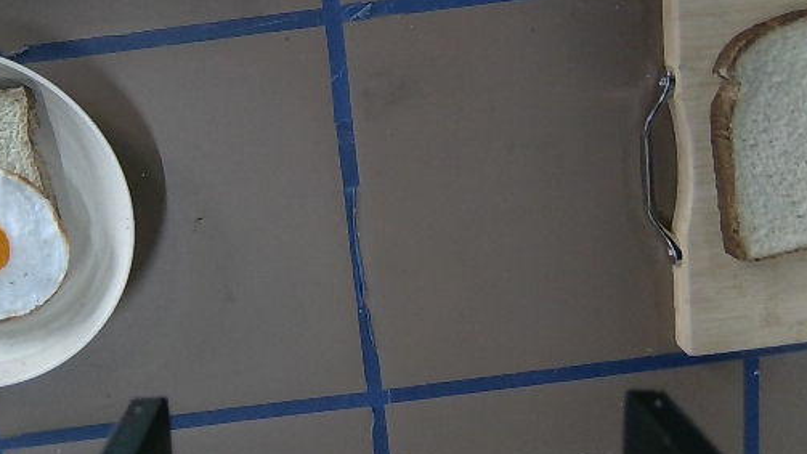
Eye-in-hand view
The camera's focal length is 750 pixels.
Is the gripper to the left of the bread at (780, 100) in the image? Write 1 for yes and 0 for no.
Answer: 1
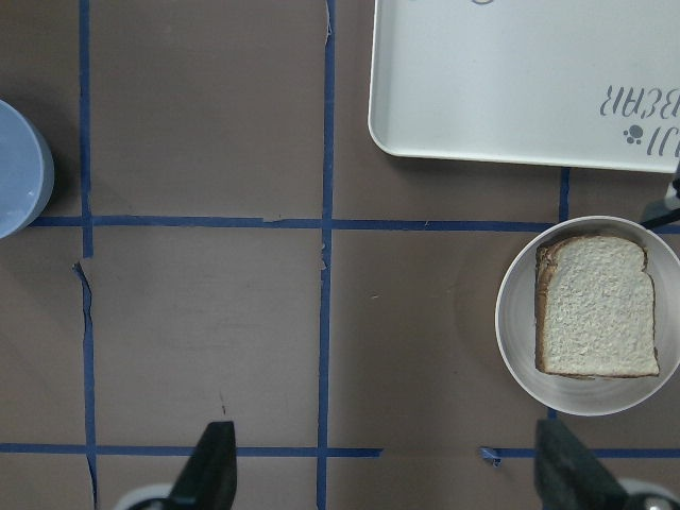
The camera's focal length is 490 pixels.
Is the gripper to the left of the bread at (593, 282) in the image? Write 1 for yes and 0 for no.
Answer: 1
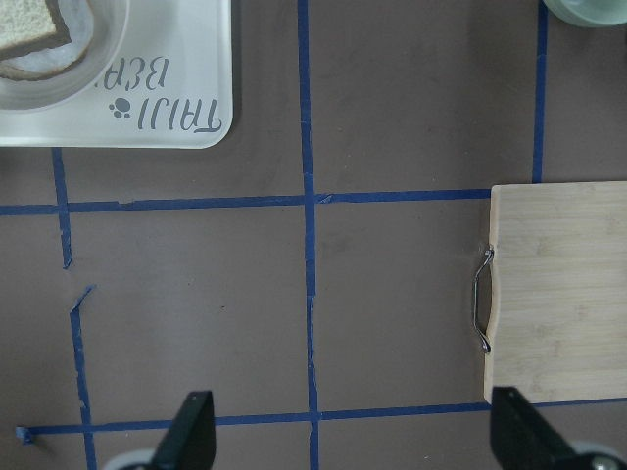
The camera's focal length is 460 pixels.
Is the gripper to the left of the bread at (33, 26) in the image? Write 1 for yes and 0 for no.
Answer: 0
